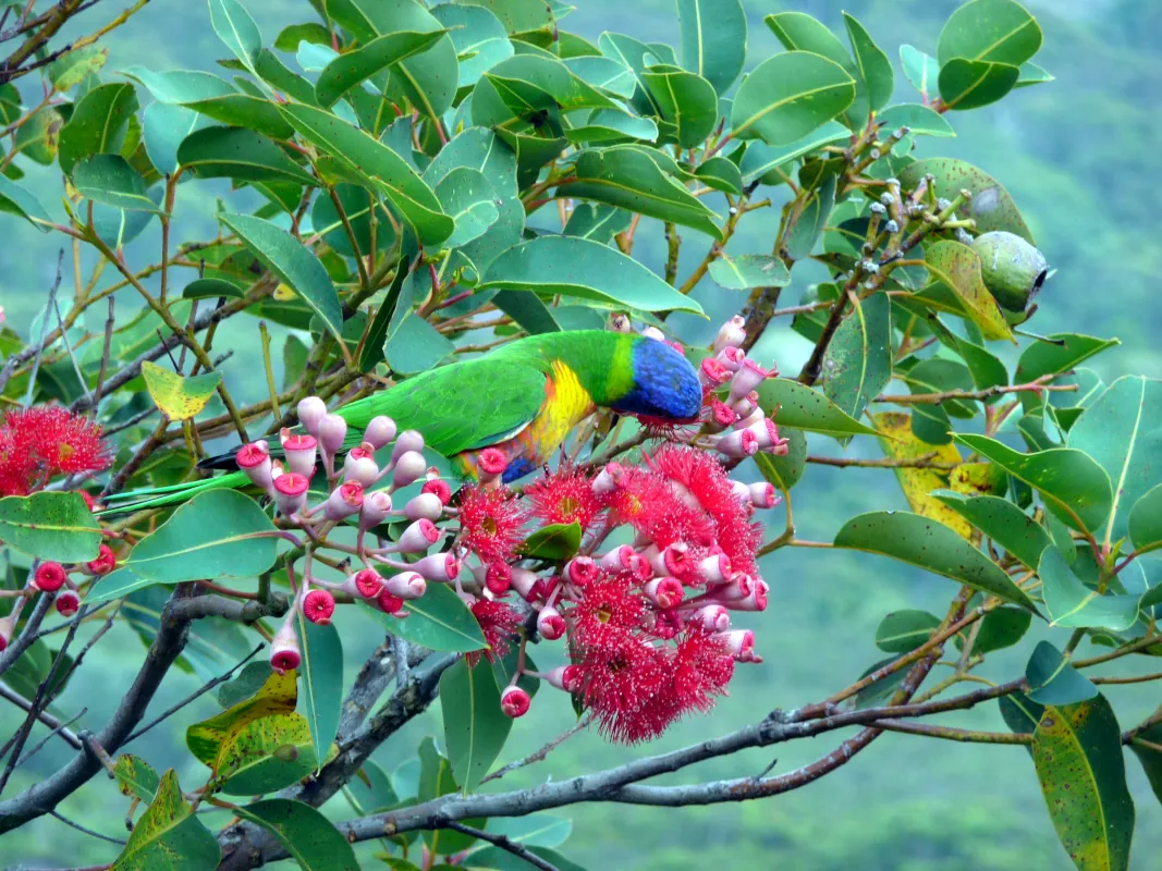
### Set the gripper width for the rainbow lorikeet: how wide is it (m)? Round it.
0.06 metres

### length the drooping leaf @ (x=930, y=551) please
(Unit: m) Round it.
0.08 metres

### Hey, how wide's the green gum nut @ (x=1010, y=268) (m)? Round it.
0.03 metres

### Which of the yellow leaf @ (x=920, y=476) or the green gum nut @ (x=1010, y=268) is the shorter distance from the camera?
the green gum nut

### Teleop here, how wide is the yellow leaf @ (x=920, y=476) so I can set the jaws (m)? Round it.
0.03 metres

### What depth would a depth sensor at the camera report for the rainbow lorikeet (m)? Round it.
0.79 metres

### Give me the range from the camera to the drooping leaf @ (x=930, y=551). (Unit: m) Round it.
0.70 metres

